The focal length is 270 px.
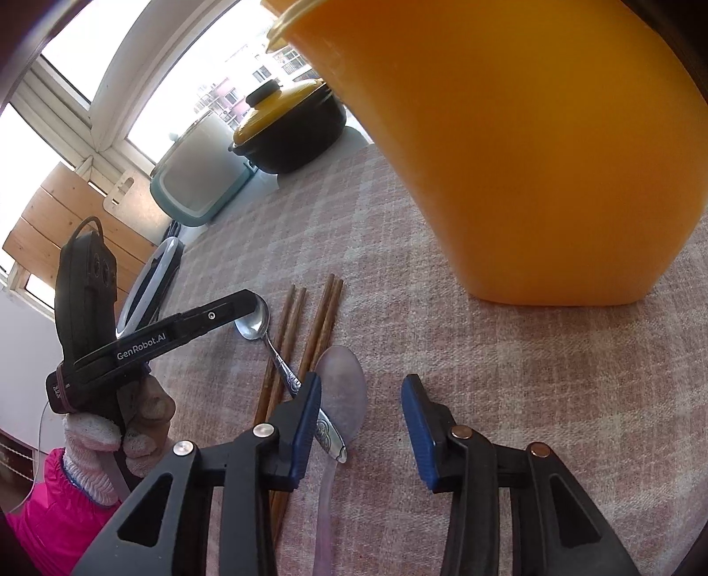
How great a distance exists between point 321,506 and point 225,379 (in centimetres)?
13.0

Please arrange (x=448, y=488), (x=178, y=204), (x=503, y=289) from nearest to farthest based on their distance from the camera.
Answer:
1. (x=448, y=488)
2. (x=503, y=289)
3. (x=178, y=204)

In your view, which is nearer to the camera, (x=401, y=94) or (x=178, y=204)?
(x=401, y=94)

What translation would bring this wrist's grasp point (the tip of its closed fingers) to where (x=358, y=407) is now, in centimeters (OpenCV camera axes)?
(0.0, 1.4, 0.4)

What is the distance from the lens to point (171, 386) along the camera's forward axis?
0.24 meters

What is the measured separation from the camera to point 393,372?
0.437 feet

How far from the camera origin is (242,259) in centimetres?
27.1

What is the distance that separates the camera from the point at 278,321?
19.5 centimetres

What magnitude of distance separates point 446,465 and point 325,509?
0.284 ft

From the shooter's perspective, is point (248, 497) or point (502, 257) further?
point (502, 257)

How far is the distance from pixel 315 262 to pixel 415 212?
82 millimetres

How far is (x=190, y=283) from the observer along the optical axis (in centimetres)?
33.3

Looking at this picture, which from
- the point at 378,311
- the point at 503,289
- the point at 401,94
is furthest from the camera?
the point at 378,311

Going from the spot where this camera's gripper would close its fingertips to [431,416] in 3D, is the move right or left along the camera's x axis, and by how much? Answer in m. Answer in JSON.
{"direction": "right", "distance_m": 0.024}

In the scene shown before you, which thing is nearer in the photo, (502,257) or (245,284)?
(502,257)

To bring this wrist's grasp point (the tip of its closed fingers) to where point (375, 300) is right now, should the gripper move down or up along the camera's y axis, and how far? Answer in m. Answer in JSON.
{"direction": "up", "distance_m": 0.041}

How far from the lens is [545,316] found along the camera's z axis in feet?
0.34

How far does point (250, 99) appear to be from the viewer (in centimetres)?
25.8

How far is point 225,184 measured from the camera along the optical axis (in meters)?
0.39

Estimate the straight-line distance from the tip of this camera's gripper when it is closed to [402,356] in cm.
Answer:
2.6

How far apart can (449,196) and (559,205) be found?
31mm

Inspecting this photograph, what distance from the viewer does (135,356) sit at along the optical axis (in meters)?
0.11

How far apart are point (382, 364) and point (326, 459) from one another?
0.195 ft

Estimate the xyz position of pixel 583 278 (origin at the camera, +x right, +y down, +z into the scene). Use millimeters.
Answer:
(85, -11, 75)

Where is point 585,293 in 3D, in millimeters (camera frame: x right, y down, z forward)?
(95, -6, 83)

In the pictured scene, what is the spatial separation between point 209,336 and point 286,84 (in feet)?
1.10

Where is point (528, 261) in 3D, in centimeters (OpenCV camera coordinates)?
(5.9, -1.6, 7.9)
